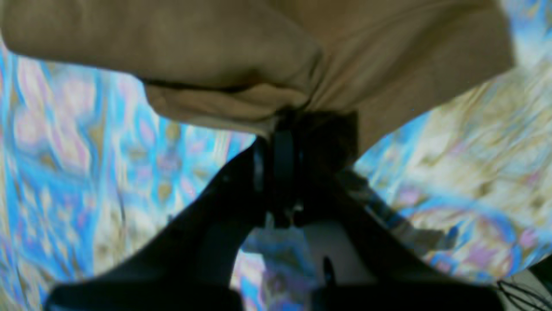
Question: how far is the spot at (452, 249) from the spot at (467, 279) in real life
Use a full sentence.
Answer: distance from the spot at (467, 279) to the spot at (452, 249) is roughly 2.4 centimetres

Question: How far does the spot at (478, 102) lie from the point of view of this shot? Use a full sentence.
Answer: By my estimate, the spot at (478, 102) is 12.0 centimetres from the camera.

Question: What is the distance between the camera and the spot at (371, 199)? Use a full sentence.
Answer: The spot at (371, 199) has a depth from the camera of 13.6 centimetres.

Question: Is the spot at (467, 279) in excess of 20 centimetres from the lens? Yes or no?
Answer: No.

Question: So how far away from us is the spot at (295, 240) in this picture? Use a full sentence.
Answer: Seen from the camera, the spot at (295, 240) lies at a depth of 15.1 centimetres.

